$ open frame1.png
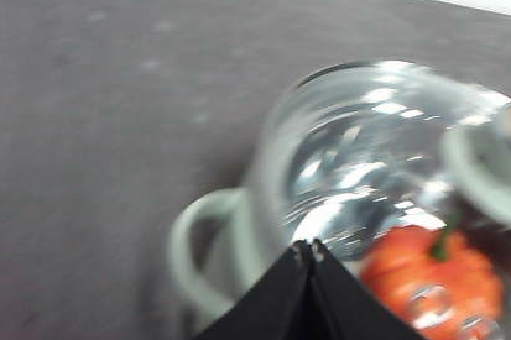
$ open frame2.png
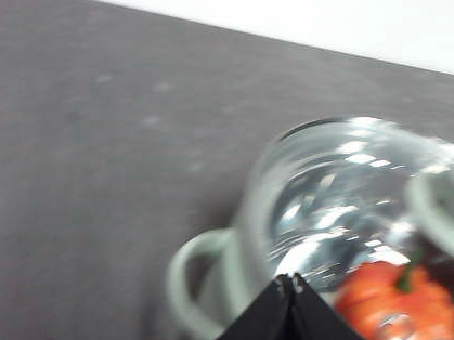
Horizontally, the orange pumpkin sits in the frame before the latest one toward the right.
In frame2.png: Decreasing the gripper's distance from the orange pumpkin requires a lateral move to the right.
